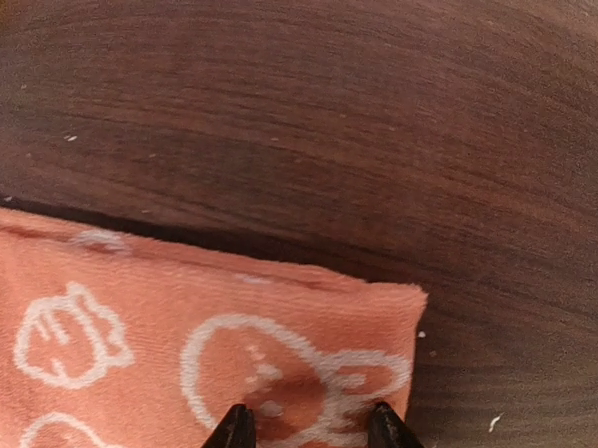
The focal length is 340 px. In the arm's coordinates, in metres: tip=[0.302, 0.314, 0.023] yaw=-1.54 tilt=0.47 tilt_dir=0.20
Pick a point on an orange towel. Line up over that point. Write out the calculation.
Orange towel: pixel (123, 340)
Spot straight below the gripper: (310, 419)
Error right in the picture ≈ -0.059 m
Error up in the picture ≈ 0.022 m
Picture right, in the arm's axes = (cos(yaw), sin(yaw)) = (cos(-1.54), sin(-1.54)) = (0.031, -1.000)
Picture up, in the arm's axes = (-sin(yaw), cos(yaw)) = (1.000, 0.031)
Move = error right × picture right + error up × picture up = -0.059 × (0.031, -1.000) + 0.022 × (1.000, 0.031) = (0.020, 0.060) m
Target = tip + move = (0.302, 0.314) + (0.020, 0.060) = (0.322, 0.374) m
Distance to move = √(0.020² + 0.060²) = 0.063 m
Lined up before moving (within 0.02 m)? 0.063 ≥ 0.02, so no
